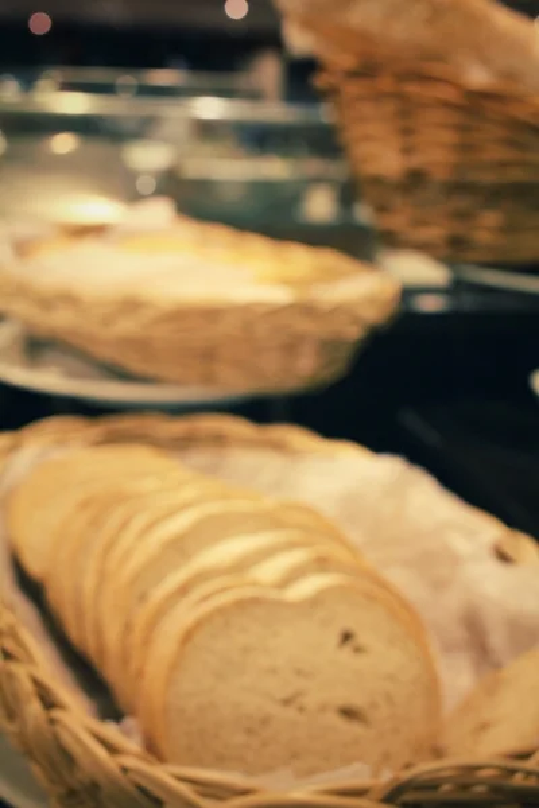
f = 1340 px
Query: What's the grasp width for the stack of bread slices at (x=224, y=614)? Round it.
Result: My estimate is 11cm.
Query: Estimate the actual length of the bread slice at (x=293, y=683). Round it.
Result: That's around 11cm.
